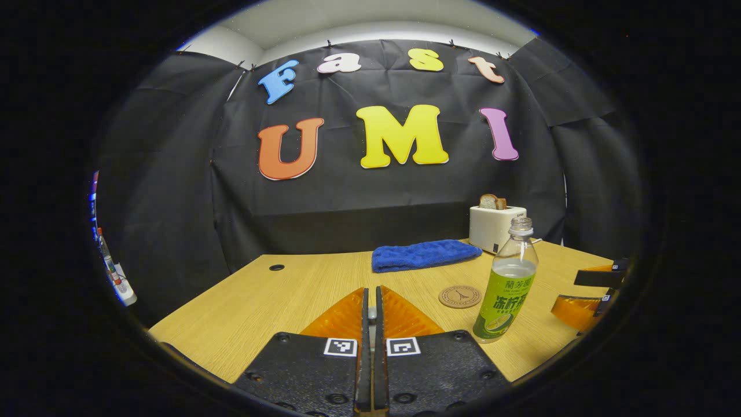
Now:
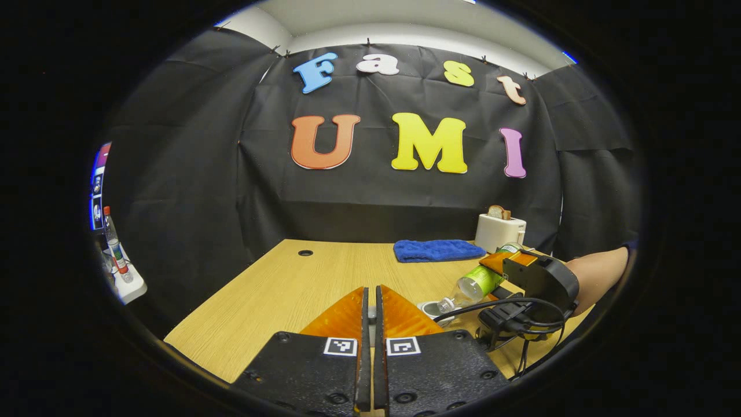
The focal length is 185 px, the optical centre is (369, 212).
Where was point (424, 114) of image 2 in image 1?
[391, 105]
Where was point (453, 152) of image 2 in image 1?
[429, 141]
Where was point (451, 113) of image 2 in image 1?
[421, 100]
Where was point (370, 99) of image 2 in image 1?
[333, 99]
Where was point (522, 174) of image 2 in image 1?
[514, 155]
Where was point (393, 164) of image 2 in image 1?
[363, 163]
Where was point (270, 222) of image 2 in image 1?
[248, 239]
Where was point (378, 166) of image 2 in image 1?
[347, 167]
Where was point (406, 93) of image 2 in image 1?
[370, 87]
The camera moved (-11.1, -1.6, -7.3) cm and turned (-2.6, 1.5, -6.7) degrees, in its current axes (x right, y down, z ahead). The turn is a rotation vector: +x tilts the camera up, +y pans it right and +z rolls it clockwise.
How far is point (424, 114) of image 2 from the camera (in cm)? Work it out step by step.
Match in image 1: (391, 105)
Lens distortion: too large to triangulate
Estimated depth ≈ 67.9 cm
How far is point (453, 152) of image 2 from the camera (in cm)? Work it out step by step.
Match in image 1: (429, 141)
Lens distortion: too large to triangulate
Estimated depth ≈ 68.7 cm
